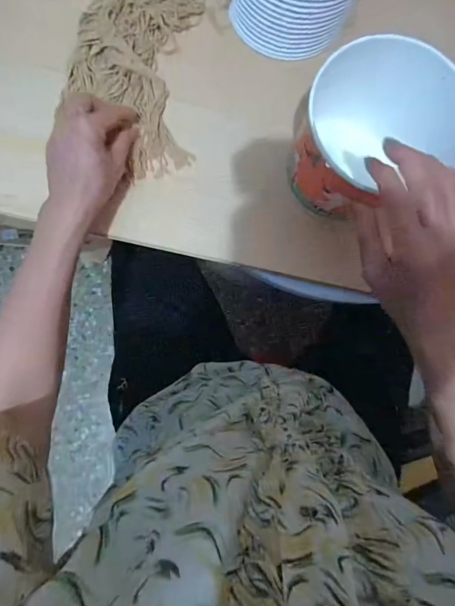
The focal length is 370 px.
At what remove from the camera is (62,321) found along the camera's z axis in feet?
1.17

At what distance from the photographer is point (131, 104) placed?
1.434 feet

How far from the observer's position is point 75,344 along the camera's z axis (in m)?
1.05

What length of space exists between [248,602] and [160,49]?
558 millimetres

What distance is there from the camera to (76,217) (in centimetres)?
35.1

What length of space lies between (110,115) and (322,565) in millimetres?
454

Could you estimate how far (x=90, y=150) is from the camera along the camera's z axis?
35.0 cm

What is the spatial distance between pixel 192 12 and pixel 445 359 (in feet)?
1.68

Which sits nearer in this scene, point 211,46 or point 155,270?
point 211,46

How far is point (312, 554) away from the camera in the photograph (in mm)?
238

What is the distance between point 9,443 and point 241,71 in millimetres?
516

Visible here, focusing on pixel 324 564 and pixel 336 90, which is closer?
pixel 324 564

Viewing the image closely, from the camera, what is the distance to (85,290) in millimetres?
1075

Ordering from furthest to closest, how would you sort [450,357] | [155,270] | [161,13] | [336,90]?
[155,270], [161,13], [336,90], [450,357]

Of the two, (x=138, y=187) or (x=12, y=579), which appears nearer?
(x=12, y=579)

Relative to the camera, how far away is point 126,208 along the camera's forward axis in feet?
1.47

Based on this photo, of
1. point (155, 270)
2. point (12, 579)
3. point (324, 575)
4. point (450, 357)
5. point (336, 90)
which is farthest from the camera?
point (155, 270)

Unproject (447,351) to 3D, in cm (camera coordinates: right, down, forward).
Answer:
(18.6, 3.9, 32.8)

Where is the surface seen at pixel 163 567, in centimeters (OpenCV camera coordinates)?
(-3.2, 12.8, 19.1)

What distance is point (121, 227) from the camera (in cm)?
44.9

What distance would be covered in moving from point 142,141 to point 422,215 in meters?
0.33

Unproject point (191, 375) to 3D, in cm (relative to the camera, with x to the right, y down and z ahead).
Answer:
(-5.0, 9.5, 50.7)

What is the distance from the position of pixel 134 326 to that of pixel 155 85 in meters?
0.35
